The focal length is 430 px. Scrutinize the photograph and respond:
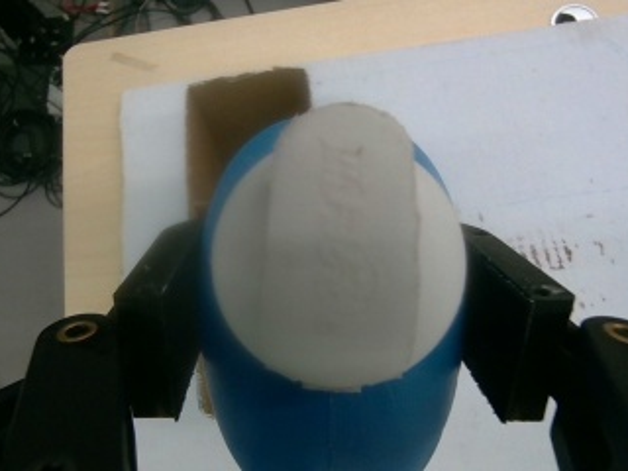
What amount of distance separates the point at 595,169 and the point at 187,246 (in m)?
0.519

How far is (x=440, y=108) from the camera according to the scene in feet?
1.633

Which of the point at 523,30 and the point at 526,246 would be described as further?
the point at 523,30

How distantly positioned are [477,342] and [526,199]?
43.6 centimetres

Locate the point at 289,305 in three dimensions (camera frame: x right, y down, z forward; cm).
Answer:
(-0.4, 1.1, 6.5)

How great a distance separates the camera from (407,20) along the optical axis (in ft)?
1.738

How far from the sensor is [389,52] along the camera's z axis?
512 millimetres

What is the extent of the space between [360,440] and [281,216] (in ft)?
0.140

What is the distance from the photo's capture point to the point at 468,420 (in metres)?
0.436

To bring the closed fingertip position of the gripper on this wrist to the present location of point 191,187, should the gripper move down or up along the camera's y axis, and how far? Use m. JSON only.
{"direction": "up", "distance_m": 0.044}

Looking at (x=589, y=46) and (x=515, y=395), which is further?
(x=589, y=46)

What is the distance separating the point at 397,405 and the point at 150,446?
44.9 centimetres

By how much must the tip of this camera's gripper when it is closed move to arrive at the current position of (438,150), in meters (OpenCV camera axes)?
(0.137, -0.103, 0.375)

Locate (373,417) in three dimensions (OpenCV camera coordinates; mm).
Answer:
(10, 31, 74)

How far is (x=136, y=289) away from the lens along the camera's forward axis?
71 mm

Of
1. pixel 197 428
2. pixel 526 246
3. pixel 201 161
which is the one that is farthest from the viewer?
pixel 526 246

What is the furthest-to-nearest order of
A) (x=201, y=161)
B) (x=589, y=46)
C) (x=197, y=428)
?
(x=589, y=46), (x=197, y=428), (x=201, y=161)

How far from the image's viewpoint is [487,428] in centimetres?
43.5

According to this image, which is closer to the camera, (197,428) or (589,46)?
(197,428)

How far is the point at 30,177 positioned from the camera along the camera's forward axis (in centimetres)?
115.1

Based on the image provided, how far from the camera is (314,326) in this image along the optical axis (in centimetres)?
6.5

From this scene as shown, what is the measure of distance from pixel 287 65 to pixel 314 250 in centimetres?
51.0

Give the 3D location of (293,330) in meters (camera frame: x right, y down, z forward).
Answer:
(-0.003, 0.015, 0.066)

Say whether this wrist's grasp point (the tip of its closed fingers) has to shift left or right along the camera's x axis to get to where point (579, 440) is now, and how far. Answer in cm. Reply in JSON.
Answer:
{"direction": "right", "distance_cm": 4.1}

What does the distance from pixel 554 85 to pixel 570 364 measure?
1.705ft

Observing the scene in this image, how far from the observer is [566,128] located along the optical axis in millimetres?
491

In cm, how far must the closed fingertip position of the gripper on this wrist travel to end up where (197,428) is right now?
39.7
